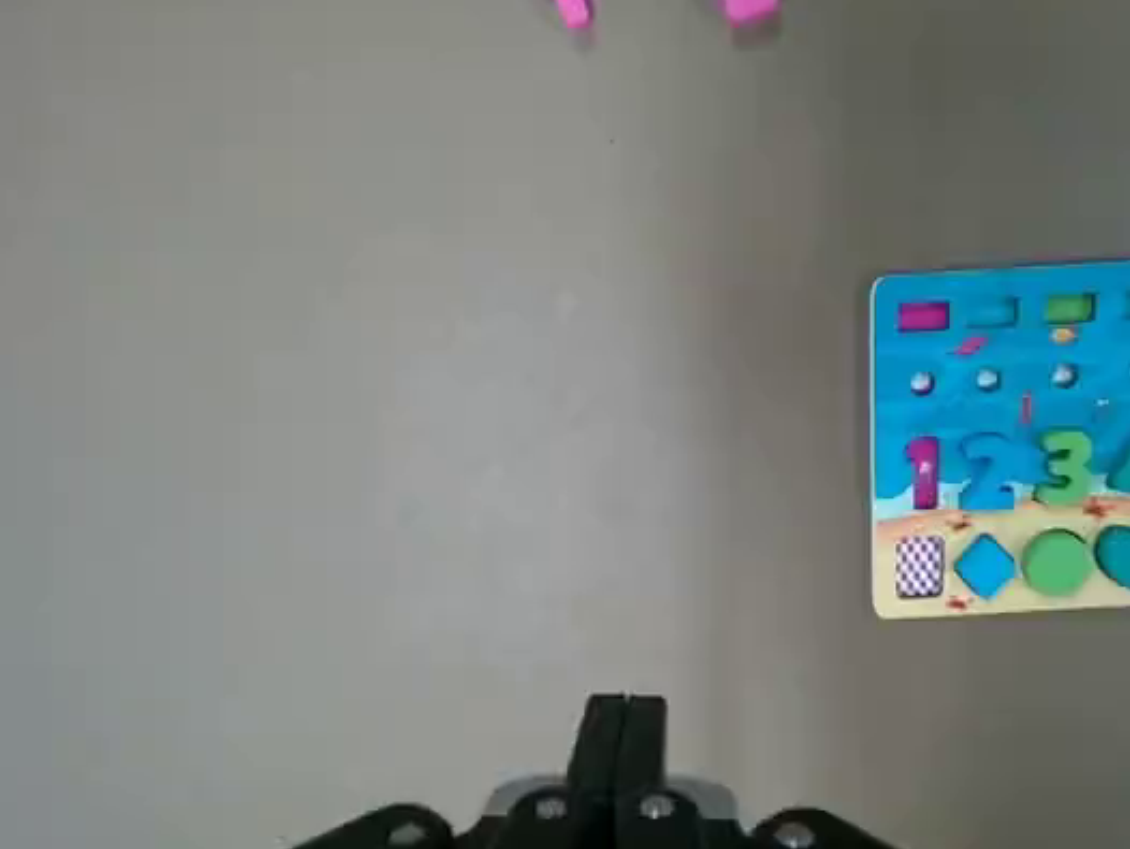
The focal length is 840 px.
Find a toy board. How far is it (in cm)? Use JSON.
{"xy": [1111, 435], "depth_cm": 41.5}
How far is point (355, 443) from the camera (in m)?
0.422
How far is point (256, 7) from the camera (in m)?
0.372
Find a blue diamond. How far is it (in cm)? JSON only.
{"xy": [987, 566], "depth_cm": 43.0}
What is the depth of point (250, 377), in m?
0.414
